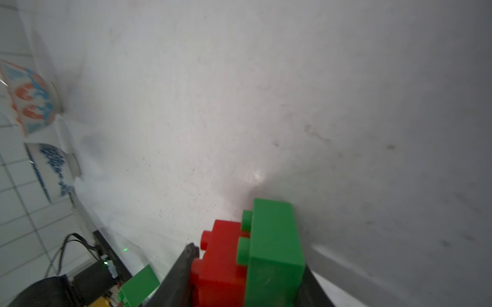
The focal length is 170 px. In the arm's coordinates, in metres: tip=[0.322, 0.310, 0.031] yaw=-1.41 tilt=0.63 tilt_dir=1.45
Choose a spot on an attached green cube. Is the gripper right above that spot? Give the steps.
Attached green cube: at (274, 252)
Where the gripper would land: (240, 252)
Gap right in the image: about 0.025 m
Gap up in the image: about 0.028 m
Image right, in the arm's axes = (cos(yaw), sin(yaw)) = (cos(-1.41), sin(-1.41)) = (0.160, -0.987)
Image up, in the arm's axes = (-sin(yaw), cos(yaw)) = (0.987, 0.160)
Move = gap right * image right + gap up * image up = 0.025 * (0.160, -0.987) + 0.028 * (0.987, 0.160) = (0.032, -0.020) m
Target = tip + move = (0.322, 0.310) + (0.032, -0.020) = (0.354, 0.290) m
Length of the move = sqrt(0.032^2 + (-0.020)^2) = 0.038 m
Lined up (within 0.02 m)? 0.038 >= 0.02, so no
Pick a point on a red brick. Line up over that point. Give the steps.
Red brick: at (221, 265)
Where the gripper would land: (240, 252)
Gap right in the image: about 0.006 m (measured parallel to the ground, though from here the point appears left of the landing spot)
Gap up in the image: about 0.016 m (measured parallel to the ground, though from here the point appears below the landing spot)
Image right, in the arm's axes = (cos(yaw), sin(yaw)) = (cos(-1.41), sin(-1.41)) = (0.160, -0.987)
Image up, in the arm's axes = (-sin(yaw), cos(yaw)) = (0.987, 0.160)
Move = gap right * image right + gap up * image up = 0.006 * (0.160, -0.987) + 0.016 * (0.987, 0.160) = (0.017, -0.003) m
Target = tip + move = (0.322, 0.310) + (0.017, -0.003) = (0.339, 0.307) m
Length of the move = sqrt(0.017^2 + (-0.003)^2) = 0.017 m
Lined up already (within 0.02 m)? 0.017 < 0.02, so yes
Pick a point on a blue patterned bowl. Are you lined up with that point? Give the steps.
Blue patterned bowl: at (53, 170)
Where the gripper would land: (240, 252)
Gap right in the image: about -0.421 m
Gap up in the image: about -0.050 m (measured parallel to the ground, though from here the point appears above the landing spot)
Image right, in the arm's axes = (cos(yaw), sin(yaw)) = (cos(-1.41), sin(-1.41)) = (0.160, -0.987)
Image up, in the arm's axes = (-sin(yaw), cos(yaw)) = (0.987, 0.160)
Move = gap right * image right + gap up * image up = -0.421 * (0.160, -0.987) + (-0.050) * (0.987, 0.160) = (-0.117, 0.408) m
Target = tip + move = (0.322, 0.310) + (-0.117, 0.408) = (0.205, 0.718) m
Length of the move = sqrt((-0.117)^2 + 0.408^2) = 0.424 m
Lined up (within 0.02 m)? 0.424 >= 0.02, so no
